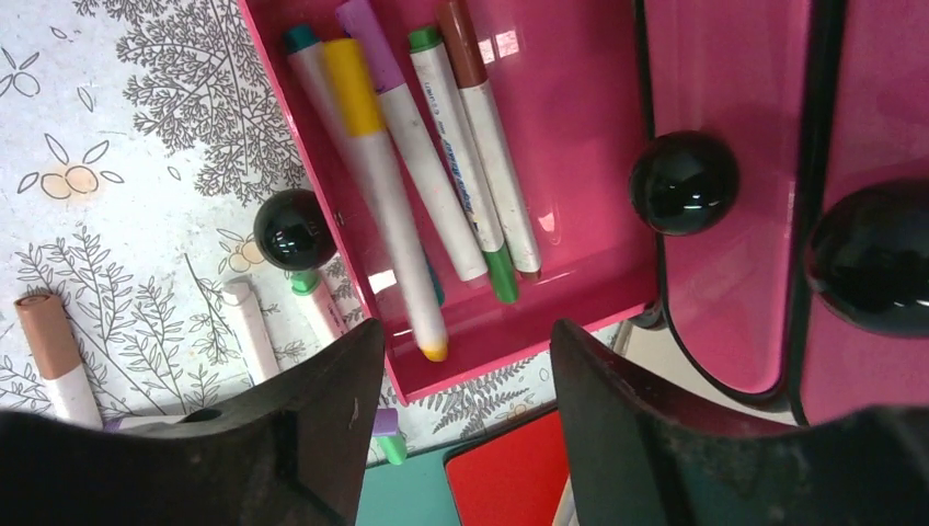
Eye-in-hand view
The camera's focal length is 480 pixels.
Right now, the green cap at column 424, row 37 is 102 mm from the gripper tips.
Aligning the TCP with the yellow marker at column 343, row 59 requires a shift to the left.
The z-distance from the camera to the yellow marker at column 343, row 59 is 151 mm.
